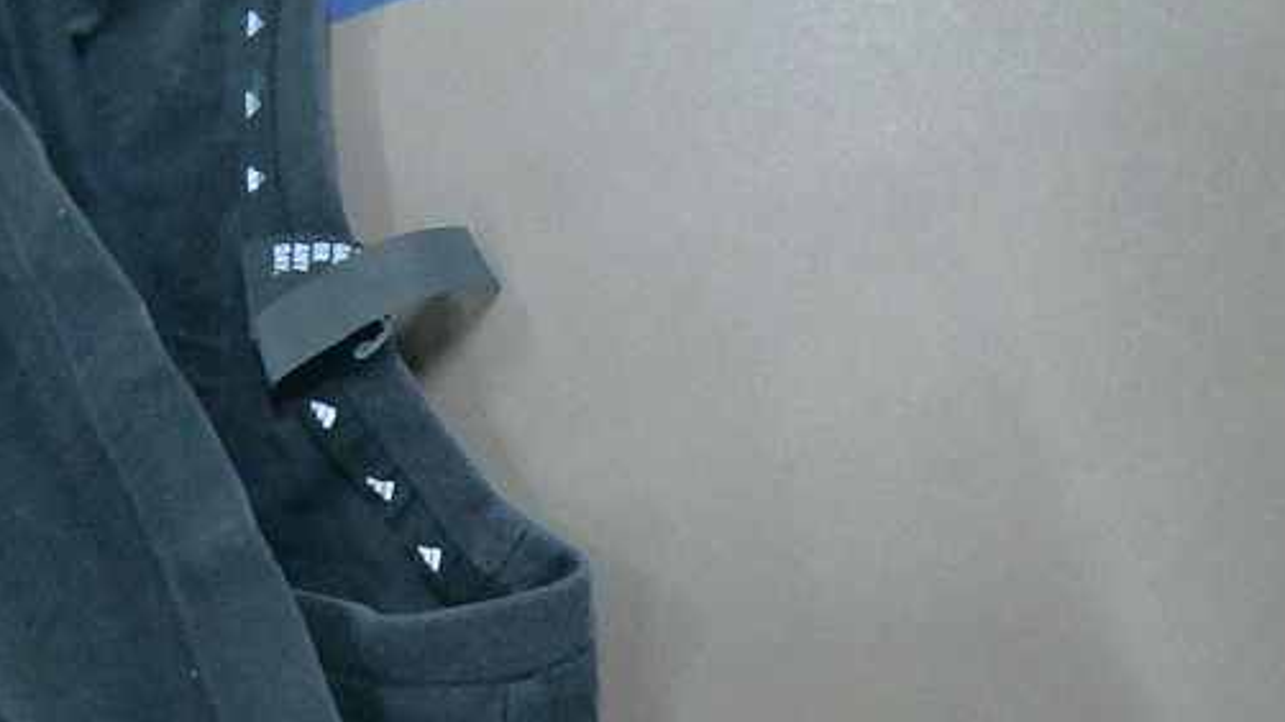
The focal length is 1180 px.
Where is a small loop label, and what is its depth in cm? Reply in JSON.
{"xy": [362, 295], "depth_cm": 24.2}
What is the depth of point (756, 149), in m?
0.25
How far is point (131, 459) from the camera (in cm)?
24.2
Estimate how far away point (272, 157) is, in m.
0.26
